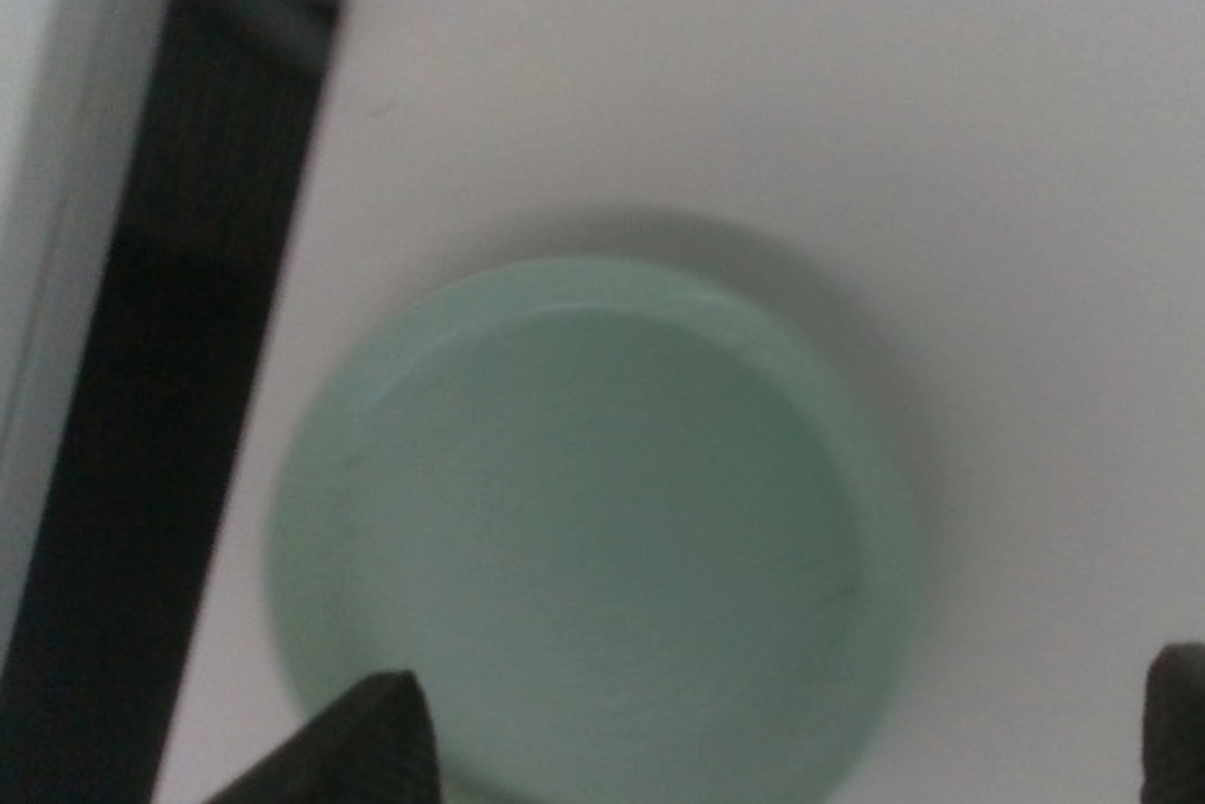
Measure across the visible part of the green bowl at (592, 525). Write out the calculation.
Actual size ≈ 18.7 cm
Opposite edges: (371, 337), (823, 797)
Size in the image = √((823 − 371)² + (797 − 337)²) = 645 px
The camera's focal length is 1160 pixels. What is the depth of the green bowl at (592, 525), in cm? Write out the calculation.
Depth = focal length × actual size / size in the image = 1160 × 18.7 / 645 = 33.6 cm
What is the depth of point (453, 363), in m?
0.347
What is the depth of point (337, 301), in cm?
35.5
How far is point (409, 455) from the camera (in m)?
0.348
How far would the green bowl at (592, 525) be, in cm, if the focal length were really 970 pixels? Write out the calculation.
Depth = focal length × actual size / size in the image = 970 × 18.7 / 645 = 28.1 cm
